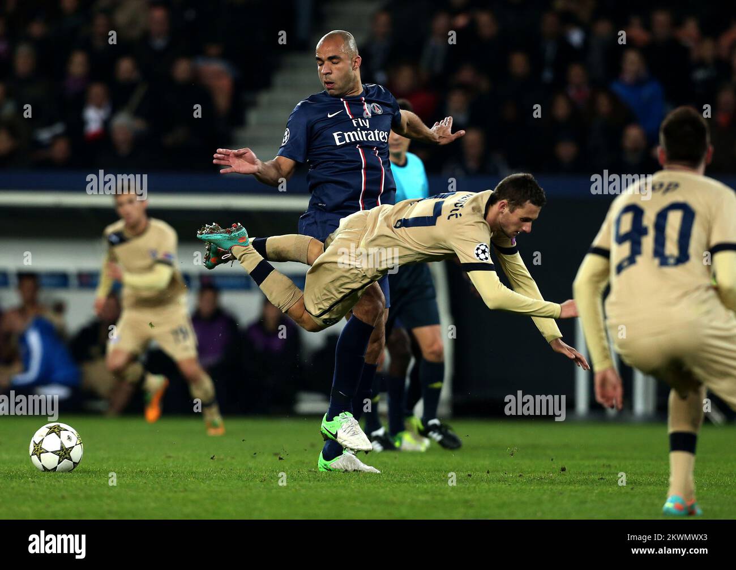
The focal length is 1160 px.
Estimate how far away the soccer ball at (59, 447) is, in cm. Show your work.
Edge pixels: (28, 448), (83, 448)
True size ≈ 33.3 cm
Size in pixels = 83 - 28 = 55 px
Distance from the camera = focal length * true size / size in pixels = 1160 * 33.3 / 55 = 702.3 cm
